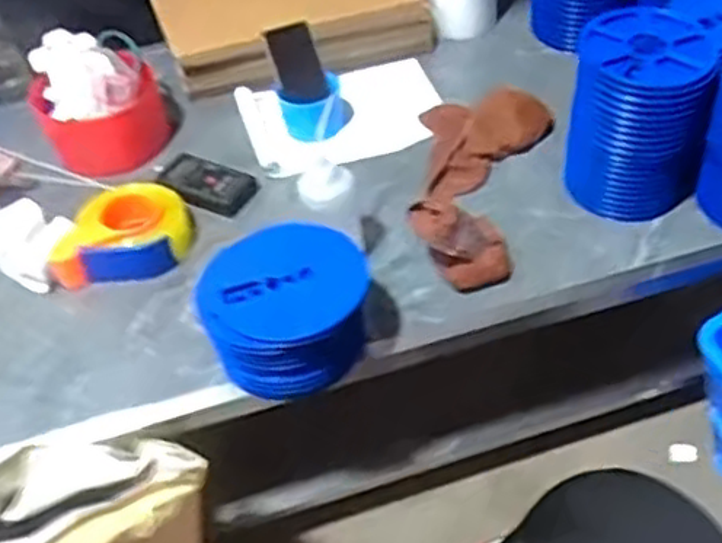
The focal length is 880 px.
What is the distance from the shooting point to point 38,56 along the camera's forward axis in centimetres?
137.9

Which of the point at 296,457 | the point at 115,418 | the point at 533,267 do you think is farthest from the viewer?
the point at 296,457

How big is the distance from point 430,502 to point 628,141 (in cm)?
67.1

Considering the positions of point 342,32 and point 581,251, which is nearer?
point 581,251

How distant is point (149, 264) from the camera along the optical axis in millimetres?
1191

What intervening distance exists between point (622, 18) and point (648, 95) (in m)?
0.14

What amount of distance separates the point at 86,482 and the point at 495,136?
70.7 cm

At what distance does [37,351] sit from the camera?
115.2cm

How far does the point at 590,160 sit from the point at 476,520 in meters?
0.64

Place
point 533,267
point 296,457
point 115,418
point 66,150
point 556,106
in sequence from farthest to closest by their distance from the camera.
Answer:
point 296,457 > point 556,106 > point 66,150 > point 533,267 > point 115,418

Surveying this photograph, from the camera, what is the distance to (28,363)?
1138mm

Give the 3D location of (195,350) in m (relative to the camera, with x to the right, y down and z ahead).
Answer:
(-0.193, 0.094, 1.090)

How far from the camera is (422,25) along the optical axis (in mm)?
1437

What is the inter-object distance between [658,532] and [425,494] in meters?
0.54

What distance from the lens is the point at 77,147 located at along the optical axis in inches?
53.50

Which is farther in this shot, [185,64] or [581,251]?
[185,64]

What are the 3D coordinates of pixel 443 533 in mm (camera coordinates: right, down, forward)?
(136, 425, 1422)

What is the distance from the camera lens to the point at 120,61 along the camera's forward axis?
1.35m

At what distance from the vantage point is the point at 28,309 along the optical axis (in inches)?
48.17

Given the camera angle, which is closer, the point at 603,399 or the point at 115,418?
the point at 115,418

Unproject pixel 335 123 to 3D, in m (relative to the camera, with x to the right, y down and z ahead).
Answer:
(-0.035, -0.232, 1.387)

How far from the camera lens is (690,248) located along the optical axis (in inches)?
45.97

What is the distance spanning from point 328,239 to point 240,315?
0.448 ft
